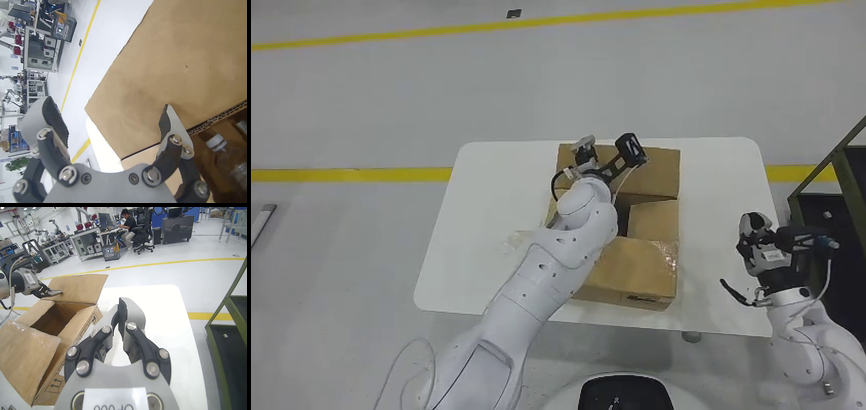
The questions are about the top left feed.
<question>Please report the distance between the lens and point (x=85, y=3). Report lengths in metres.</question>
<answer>about 1.837 metres</answer>
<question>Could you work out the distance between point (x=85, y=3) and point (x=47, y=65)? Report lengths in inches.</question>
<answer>about 74.3 inches</answer>
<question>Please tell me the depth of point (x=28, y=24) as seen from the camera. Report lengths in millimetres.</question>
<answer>about 2038 millimetres</answer>
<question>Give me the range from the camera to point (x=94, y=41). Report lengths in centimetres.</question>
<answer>about 166.9 centimetres</answer>
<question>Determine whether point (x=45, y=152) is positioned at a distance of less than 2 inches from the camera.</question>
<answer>nope</answer>
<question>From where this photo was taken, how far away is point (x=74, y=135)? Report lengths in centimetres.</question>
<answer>about 227.0 centimetres</answer>
